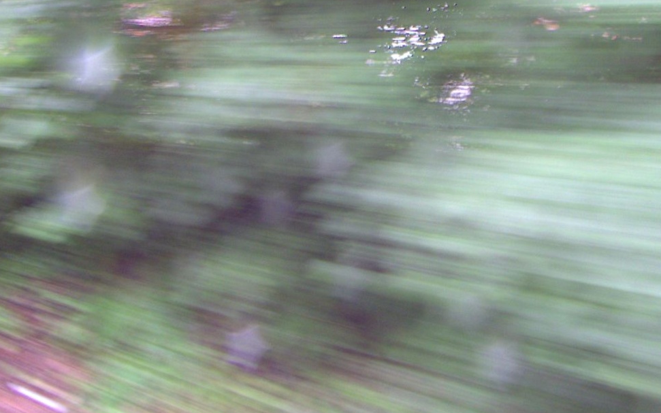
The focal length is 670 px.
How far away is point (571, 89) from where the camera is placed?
8.80ft

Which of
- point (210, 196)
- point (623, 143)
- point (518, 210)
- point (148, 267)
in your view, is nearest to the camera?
point (518, 210)

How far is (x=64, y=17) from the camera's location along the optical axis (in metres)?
4.04

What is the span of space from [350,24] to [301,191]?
1014mm

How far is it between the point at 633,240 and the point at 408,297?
7.19ft

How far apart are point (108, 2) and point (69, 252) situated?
6.46 ft

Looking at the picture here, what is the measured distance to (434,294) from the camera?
3.63 metres

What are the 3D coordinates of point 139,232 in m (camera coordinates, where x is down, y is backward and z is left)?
(0.20, -5.40, 1.50)

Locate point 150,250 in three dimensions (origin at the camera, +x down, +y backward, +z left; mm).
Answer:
(328, -5244, 1371)

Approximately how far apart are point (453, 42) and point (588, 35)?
74cm

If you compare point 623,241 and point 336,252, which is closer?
point 623,241

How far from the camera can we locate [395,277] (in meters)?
4.30

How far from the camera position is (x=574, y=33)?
3192 mm

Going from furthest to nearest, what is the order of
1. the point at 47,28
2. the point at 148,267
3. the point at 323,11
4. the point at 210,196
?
the point at 148,267 > the point at 210,196 > the point at 47,28 > the point at 323,11

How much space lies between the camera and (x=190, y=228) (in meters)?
5.02

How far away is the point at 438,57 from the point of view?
3.49 meters

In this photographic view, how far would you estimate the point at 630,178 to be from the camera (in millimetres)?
1987

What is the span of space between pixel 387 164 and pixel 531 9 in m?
1.01

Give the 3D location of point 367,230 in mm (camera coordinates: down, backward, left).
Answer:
(136, -3982, -224)

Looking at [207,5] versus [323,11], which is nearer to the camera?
[323,11]

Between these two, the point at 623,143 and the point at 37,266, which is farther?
the point at 37,266

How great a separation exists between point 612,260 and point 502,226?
372mm

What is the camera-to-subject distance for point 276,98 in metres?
3.01
